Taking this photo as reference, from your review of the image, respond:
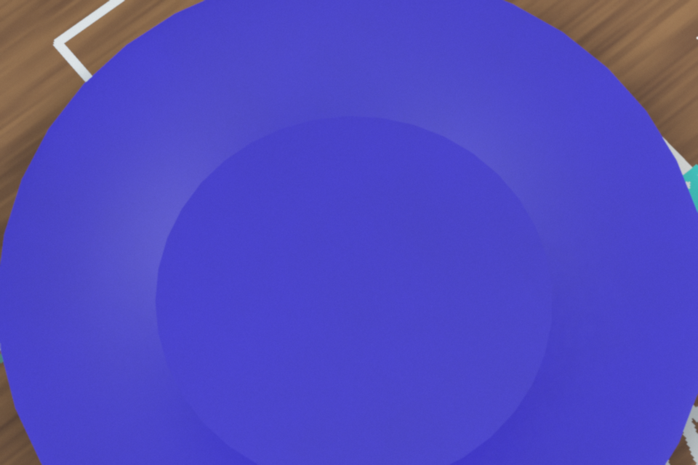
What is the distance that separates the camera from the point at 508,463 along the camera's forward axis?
52.1 cm

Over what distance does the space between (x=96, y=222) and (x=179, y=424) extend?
0.058 metres

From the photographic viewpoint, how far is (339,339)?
0.537 m

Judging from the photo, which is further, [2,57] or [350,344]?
[2,57]

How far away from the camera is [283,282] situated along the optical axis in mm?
543

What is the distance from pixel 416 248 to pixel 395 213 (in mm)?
11

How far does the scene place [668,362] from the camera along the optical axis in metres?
0.526

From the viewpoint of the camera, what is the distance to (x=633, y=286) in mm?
536

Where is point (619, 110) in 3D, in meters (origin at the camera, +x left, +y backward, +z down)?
(-0.071, -0.552, -0.032)

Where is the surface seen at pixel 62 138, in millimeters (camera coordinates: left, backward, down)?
(75, -548, -25)

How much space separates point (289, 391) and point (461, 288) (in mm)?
52

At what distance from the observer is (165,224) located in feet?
1.800

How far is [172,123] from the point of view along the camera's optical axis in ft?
1.817

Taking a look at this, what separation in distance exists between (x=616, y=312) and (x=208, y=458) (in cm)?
11.0

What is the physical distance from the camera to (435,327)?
0.539 metres

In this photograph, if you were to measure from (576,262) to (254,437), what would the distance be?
9.5 centimetres

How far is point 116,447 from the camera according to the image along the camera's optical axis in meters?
0.518

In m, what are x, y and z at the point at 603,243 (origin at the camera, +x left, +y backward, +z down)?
(-0.066, -0.541, 0.003)

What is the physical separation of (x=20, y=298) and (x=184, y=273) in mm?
43
